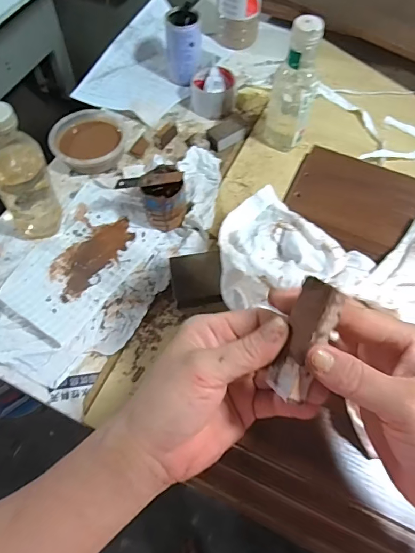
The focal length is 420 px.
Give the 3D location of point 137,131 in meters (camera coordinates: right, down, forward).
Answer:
(-0.129, -0.268, 0.773)

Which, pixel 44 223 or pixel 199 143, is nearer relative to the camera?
pixel 44 223

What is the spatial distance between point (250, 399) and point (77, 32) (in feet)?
6.311

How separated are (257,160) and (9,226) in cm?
41.7

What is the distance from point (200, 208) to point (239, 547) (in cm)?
101.0

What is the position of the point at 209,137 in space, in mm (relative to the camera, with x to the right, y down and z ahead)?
(4, -246, 738)

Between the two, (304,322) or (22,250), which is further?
(22,250)

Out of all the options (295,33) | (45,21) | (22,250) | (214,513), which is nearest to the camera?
(295,33)

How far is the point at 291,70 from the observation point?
2.003 feet

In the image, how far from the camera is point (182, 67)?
793mm

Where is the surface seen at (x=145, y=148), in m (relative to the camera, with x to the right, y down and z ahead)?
(-0.109, -0.226, 0.738)

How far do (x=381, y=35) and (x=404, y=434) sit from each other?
0.880m

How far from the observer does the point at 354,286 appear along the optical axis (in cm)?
33.6

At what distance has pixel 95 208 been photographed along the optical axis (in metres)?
0.674

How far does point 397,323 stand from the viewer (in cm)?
24.0

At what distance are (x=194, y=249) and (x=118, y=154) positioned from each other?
0.248 meters

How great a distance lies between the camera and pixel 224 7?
83.0 cm

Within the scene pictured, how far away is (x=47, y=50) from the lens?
5.614ft

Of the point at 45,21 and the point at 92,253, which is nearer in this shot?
the point at 92,253

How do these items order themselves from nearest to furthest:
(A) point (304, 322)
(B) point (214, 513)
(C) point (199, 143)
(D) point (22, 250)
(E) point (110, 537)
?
(A) point (304, 322) < (E) point (110, 537) < (D) point (22, 250) < (C) point (199, 143) < (B) point (214, 513)

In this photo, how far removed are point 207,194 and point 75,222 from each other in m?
0.215

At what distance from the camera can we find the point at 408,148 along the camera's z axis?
734 millimetres

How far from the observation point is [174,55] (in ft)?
2.560
